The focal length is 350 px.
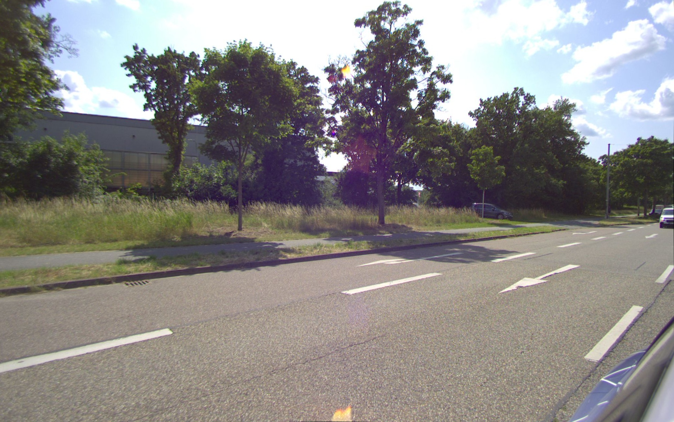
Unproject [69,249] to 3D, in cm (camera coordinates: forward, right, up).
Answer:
(949, -717, -110)

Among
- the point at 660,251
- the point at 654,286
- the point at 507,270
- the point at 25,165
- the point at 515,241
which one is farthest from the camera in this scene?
the point at 25,165

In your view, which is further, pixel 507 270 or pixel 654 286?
pixel 507 270

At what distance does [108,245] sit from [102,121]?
100 ft

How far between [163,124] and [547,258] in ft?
76.1

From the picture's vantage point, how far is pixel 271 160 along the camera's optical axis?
2982 cm

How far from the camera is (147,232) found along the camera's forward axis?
470 inches

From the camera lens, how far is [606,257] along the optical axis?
36.3 feet

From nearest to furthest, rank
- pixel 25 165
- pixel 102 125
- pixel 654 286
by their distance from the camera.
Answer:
pixel 654 286 → pixel 25 165 → pixel 102 125

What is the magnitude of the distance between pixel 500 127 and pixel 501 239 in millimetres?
33474

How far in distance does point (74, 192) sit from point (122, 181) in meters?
5.21

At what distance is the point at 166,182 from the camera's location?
2634cm

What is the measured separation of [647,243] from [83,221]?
24.1m

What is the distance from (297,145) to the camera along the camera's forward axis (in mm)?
29772

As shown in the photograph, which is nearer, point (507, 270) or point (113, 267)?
point (113, 267)

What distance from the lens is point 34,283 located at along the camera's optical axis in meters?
6.09

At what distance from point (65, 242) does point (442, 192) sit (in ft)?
135

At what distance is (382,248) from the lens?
39.6 feet

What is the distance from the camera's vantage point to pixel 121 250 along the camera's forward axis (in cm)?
971

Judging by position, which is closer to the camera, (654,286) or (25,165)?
(654,286)

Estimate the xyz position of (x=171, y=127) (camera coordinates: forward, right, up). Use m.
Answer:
(27.08, -12.48, 5.90)

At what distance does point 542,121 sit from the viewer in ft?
137

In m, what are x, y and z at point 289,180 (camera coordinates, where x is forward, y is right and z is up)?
(29.33, -3.65, 2.11)
